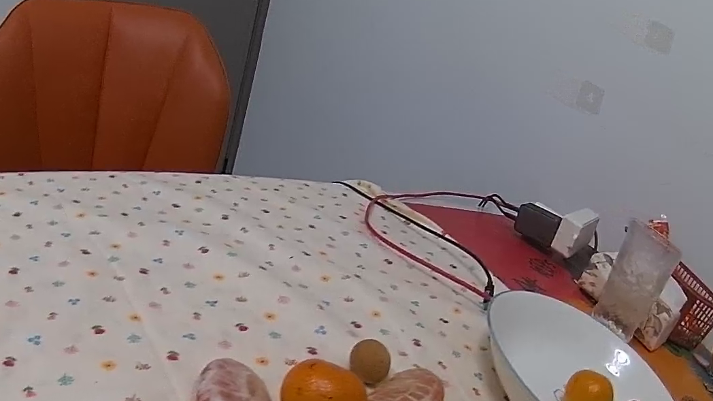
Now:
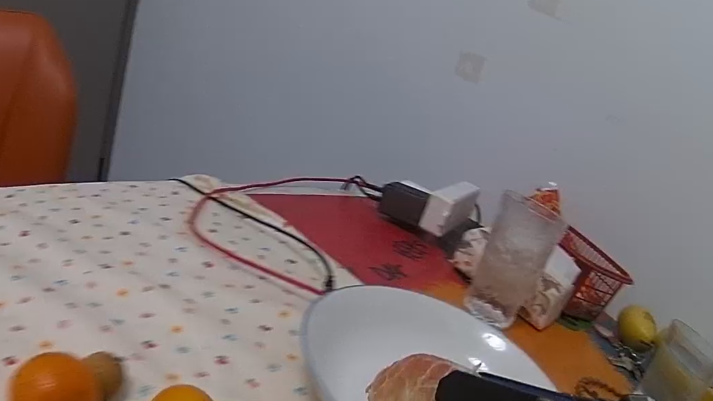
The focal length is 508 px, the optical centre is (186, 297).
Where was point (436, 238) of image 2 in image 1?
[563, 259]
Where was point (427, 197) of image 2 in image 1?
[559, 220]
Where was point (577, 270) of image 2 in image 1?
[684, 299]
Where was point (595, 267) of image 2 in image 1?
[699, 298]
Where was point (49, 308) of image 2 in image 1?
[265, 284]
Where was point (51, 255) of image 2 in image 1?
[253, 239]
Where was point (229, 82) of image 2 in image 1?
[360, 93]
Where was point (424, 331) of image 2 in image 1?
[568, 337]
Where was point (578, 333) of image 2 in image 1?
[680, 359]
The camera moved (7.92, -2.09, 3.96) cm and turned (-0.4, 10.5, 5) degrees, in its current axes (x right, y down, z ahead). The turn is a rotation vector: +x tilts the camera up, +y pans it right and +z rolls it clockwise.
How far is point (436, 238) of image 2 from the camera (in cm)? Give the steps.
Same point in image 1: (563, 259)
Lens distortion: too large to triangulate
Estimated depth ≈ 64.1 cm
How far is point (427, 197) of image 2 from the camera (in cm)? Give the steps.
Same point in image 1: (559, 220)
Lens distortion: too large to triangulate
Estimated depth ≈ 58.6 cm
